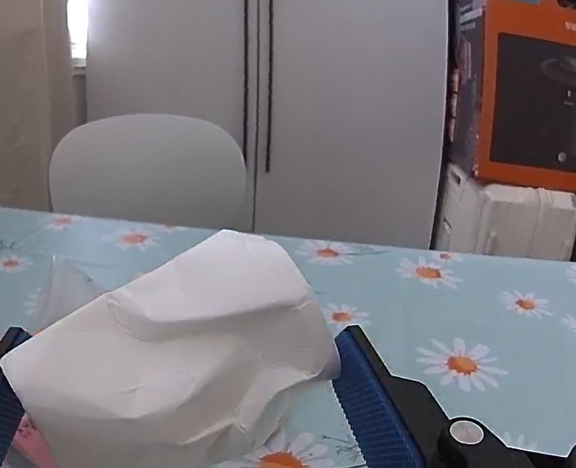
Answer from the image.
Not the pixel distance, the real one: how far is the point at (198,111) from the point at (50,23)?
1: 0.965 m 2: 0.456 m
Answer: 2
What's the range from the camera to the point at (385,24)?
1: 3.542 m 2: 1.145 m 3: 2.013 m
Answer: 2
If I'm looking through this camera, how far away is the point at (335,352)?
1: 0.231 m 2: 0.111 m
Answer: 2
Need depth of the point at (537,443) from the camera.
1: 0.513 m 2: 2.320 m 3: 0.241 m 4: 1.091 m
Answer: 3
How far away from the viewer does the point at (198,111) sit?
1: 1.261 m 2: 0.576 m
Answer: 1
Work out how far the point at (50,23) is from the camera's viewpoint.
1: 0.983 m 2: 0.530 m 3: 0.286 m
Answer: 1
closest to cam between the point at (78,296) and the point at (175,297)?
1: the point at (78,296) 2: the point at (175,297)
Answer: 2
